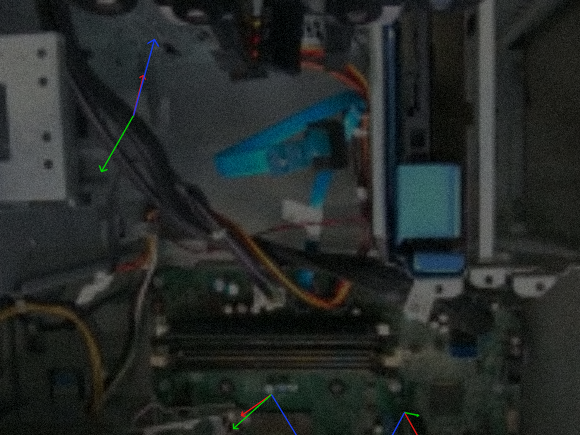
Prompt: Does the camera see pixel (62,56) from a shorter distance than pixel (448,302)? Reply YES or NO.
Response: YES

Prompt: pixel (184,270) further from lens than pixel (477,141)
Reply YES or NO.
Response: YES

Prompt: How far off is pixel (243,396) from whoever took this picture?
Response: 33 cm

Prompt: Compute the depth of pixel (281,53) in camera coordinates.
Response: 16 cm

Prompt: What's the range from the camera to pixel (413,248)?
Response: 19 cm

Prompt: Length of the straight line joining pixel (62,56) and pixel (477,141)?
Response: 16 cm

